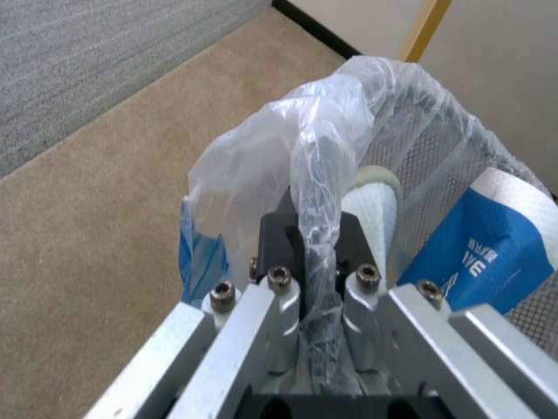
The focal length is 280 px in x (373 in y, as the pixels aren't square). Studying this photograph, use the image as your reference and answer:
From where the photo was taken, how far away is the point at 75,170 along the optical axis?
0.548m

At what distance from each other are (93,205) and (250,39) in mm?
764

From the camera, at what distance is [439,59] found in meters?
1.156

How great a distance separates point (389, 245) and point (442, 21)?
120.0cm

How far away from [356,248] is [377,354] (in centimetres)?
3.1

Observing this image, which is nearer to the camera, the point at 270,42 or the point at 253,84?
the point at 253,84

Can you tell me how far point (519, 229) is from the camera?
6.17 inches

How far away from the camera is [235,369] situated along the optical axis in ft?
0.208

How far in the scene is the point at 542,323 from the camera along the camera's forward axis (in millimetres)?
185

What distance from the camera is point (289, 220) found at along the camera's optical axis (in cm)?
12.0

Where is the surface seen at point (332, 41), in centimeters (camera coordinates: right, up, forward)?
(23.8, 57.1, 128.3)

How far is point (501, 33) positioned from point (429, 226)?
1204 mm

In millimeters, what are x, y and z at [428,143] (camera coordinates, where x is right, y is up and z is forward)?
(97, 33, 185)

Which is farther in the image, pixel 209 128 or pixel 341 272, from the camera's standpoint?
pixel 209 128

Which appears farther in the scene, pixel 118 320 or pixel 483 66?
pixel 483 66

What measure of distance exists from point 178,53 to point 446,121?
870 mm

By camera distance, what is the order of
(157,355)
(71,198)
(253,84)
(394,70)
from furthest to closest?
(253,84), (71,198), (394,70), (157,355)

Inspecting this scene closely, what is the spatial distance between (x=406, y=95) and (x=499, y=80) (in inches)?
49.84

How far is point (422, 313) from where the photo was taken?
0.074 meters

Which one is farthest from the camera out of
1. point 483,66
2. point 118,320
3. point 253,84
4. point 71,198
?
point 483,66

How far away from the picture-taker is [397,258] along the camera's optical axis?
21.2 cm

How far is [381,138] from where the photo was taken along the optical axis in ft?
0.571

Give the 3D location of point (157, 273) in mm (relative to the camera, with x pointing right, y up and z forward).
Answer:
(-216, -83, 501)
